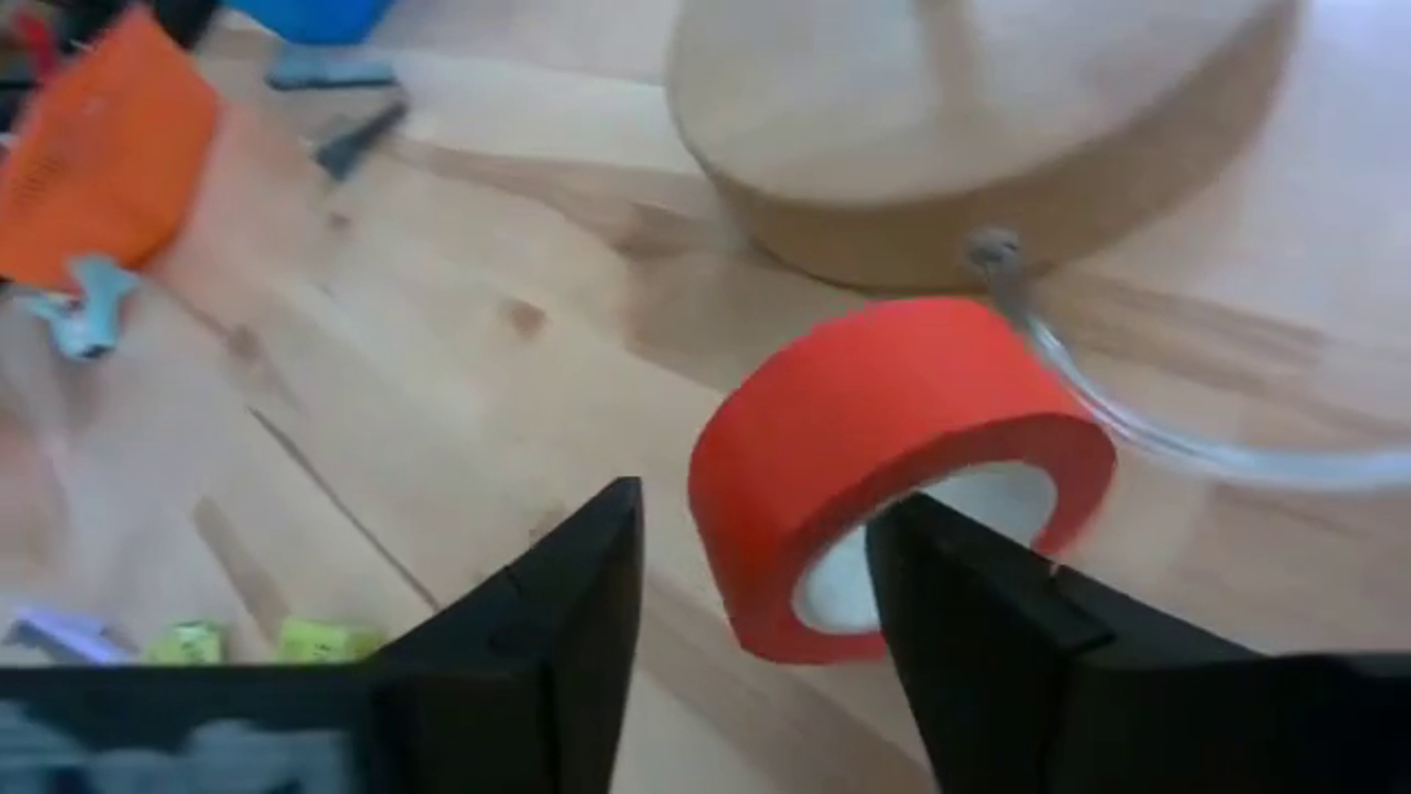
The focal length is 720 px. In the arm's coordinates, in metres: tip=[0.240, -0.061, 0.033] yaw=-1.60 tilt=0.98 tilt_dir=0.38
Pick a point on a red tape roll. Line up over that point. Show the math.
Red tape roll: pixel (894, 451)
Going straight down, the gripper lands at: (769, 515)
Error right in the picture ≈ 0.023 m
Error up in the picture ≈ 0.000 m
Picture right, in the arm's axes = (cos(yaw), sin(yaw)) = (cos(-1.60), sin(-1.60)) = (-0.029, -1.000)
Picture up, in the arm's axes = (-sin(yaw), cos(yaw)) = (1.000, -0.029)
Move = error right · picture right + error up · picture up = 0.023 · (-0.029, -1.000) + 0.000 · (1.000, -0.029) = (-0.001, -0.023) m
Goal = tip + move = (0.240, -0.061) + (-0.001, -0.023) = (0.239, -0.084) m
Length of the move = √((-0.001)² + (-0.023)²) = 0.023 m
Already lined up (within 0.02 m)? 0.023 ≥ 0.02, so no
